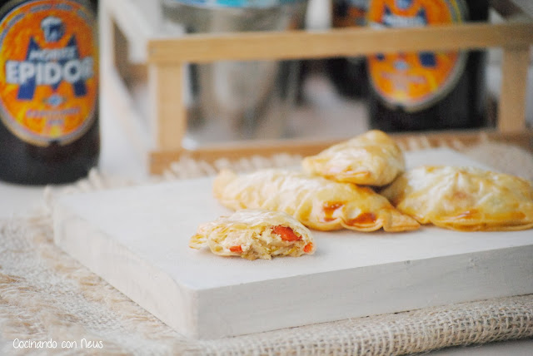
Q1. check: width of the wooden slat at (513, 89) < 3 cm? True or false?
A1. True

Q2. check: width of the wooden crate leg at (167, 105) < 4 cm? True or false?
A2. True

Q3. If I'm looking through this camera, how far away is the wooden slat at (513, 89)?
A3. Maybe 71.7 cm.

